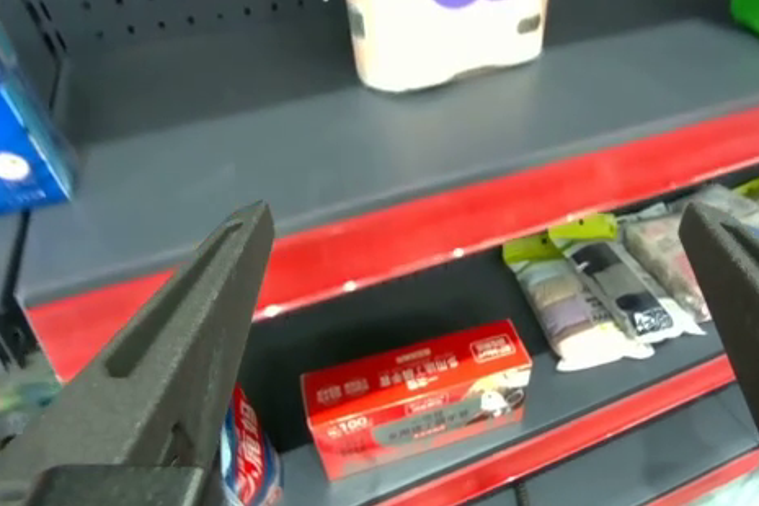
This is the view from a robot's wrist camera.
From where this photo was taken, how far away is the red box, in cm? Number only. 55.0
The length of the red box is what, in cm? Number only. 23.8
